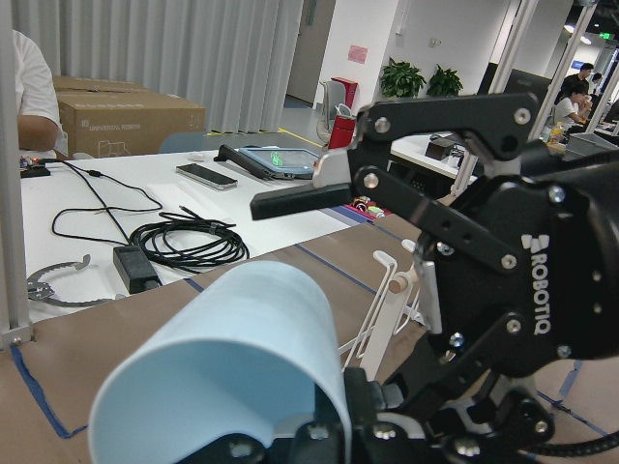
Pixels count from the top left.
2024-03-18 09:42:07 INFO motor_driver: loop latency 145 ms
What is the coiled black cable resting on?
The coiled black cable is on the white table.

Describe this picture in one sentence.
A black robot gripper is by a pale blue cup over a brown-covered table, with cables and devices on a white table behind it and an office in the background.

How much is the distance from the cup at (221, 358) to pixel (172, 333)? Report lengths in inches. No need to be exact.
2 inches.

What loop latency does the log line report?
The log line reports a loop latency of 145 ms.

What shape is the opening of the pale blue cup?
Round

